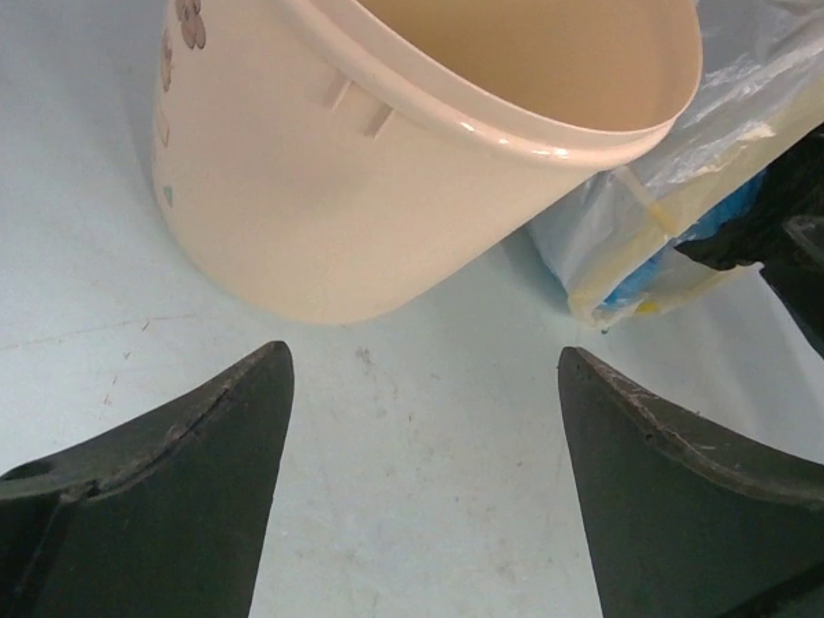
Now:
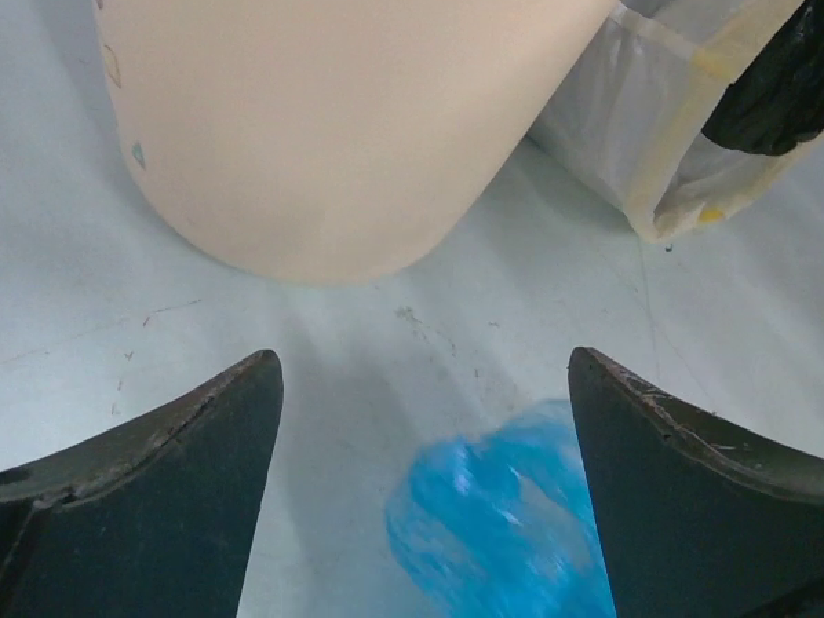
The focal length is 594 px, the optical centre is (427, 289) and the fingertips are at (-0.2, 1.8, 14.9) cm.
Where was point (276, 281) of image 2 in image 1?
[261, 309]
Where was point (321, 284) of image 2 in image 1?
[299, 318]
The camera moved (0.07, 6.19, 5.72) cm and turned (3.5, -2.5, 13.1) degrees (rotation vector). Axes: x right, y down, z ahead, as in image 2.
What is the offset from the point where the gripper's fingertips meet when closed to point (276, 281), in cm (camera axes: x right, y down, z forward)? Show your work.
Match in image 1: (261, 309)
Lens distortion: small
With the camera's turn undone = (261, 309) rotated by (-3.5, 2.5, -13.1) degrees = (300, 379)
Disparity in y = 379 - 281 = 98 px
Pixels from centre = 379 - 289 = 90 px
Depth = (focal length · move down - pixels from centre · move ahead) / disparity = (594 · 6.19 - 90 · 5.72) / 98 = (3676.86 - 514.8) / 98 = 3162.06 / 98 = 32.3 cm
Right of the camera = (x - centre x) · depth / focal length = (276 - 427) · 32.3 / 594 = -8.2 cm
Down from the camera = (y - centre y) · depth / focal length = (281 - 289) · 32.3 / 594 = -0.4 cm
From the fingertips = (right, down, depth) - fingertips = (-8.2, -0.4, 32.3) - (-0.2, 1.8, 14.9) = (-8.0, -2.2, 17.4) cm
Would closing now pinch that exact spot? no
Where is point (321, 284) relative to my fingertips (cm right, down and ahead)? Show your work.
Match in image 1: (299, 318)
Lens distortion: small
With the camera's turn undone = (299, 318) rotated by (-3.5, 2.5, -13.1) degrees = (339, 379)
Disparity in y = 379 - 284 = 95 px
Pixels from centre = 379 - 289 = 90 px
Depth = (focal length · move down - pixels from centre · move ahead) / disparity = (594 · 6.19 - 90 · 5.72) / 95 = (3676.86 - 514.8) / 95 = 3162.06 / 95 = 33.3 cm
Right of the camera = (x - centre x) · depth / focal length = (321 - 427) · 33.3 / 594 = -5.9 cm
Down from the camera = (y - centre y) · depth / focal length = (284 - 289) · 33.3 / 594 = -0.3 cm
From the fingertips = (right, down, depth) - fingertips = (-5.9, -0.3, 33.3) - (-0.2, 1.8, 14.9) = (-5.7, -2.1, 18.4) cm
Would closing now pinch that exact spot? no
